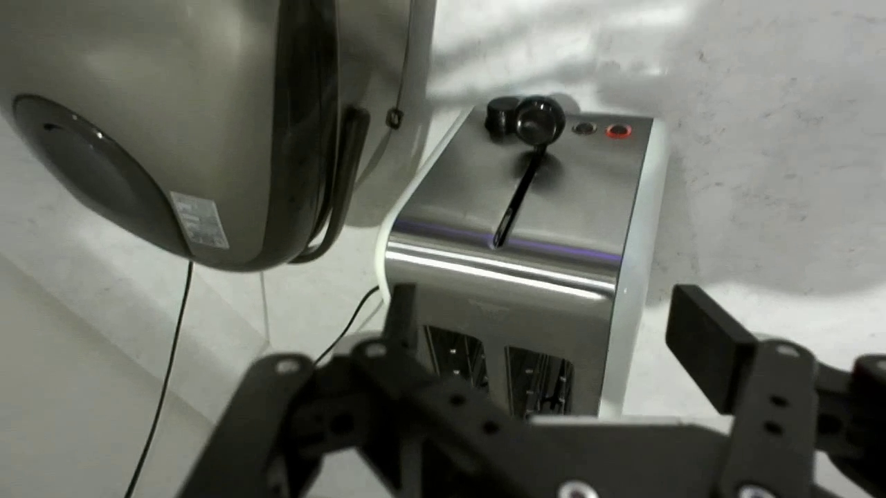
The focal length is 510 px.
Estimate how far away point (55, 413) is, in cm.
65.3
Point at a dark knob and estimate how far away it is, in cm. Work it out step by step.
Pixel: (540, 123)
Edges: (515, 121), (565, 121)
Apparent span = 565 - 515 = 50 px
Real span ≈ 3.0 cm
Depth = focal length · real span / apparent span = 510 · 3.0 / 50 = 30.6 cm
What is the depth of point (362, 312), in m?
0.71
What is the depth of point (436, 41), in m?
0.40
